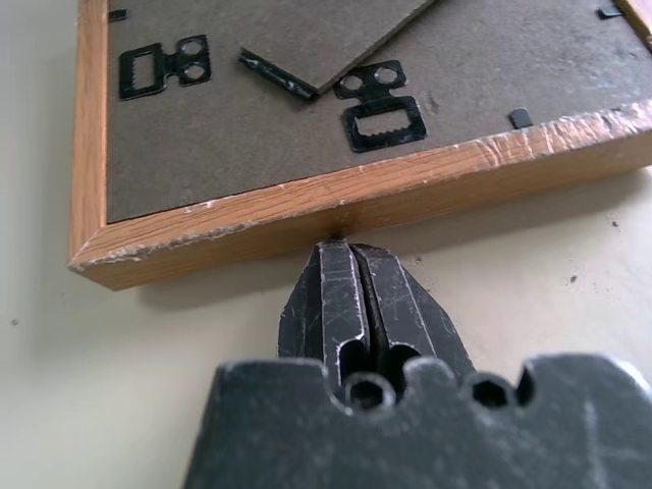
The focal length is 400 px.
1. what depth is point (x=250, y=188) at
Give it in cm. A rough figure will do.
10 cm
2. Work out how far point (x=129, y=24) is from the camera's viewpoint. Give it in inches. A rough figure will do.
5 in
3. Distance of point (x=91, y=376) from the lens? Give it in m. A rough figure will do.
0.11 m
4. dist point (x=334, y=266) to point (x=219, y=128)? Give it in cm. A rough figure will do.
6 cm
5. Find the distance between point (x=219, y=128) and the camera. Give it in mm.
109 mm
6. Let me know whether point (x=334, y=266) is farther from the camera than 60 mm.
Yes
